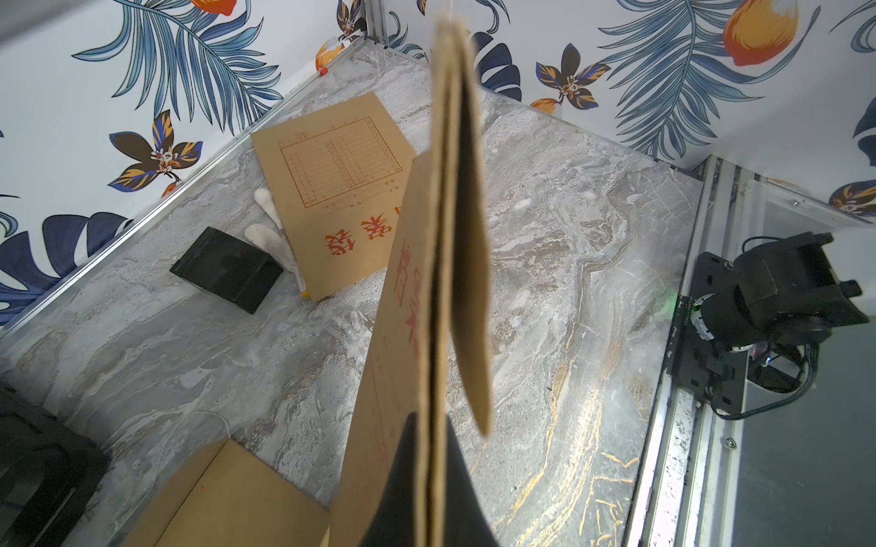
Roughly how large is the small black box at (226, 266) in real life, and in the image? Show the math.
Actual size ≈ 11.0 cm
Edges: (190, 247), (269, 289)
Apparent size = sqrt((269 - 190)^2 + (289 - 247)^2) = 89 px
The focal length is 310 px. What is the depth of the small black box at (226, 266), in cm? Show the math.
Depth = focal length * actual size / apparent size = 310 * 11.0 / 89 = 38.3 cm
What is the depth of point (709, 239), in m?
0.468
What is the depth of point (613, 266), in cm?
44.7
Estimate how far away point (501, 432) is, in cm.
34.9
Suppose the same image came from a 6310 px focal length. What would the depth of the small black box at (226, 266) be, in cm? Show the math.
Depth = focal length * actual size / apparent size = 6310 * 11.0 / 89 = 779.9 cm
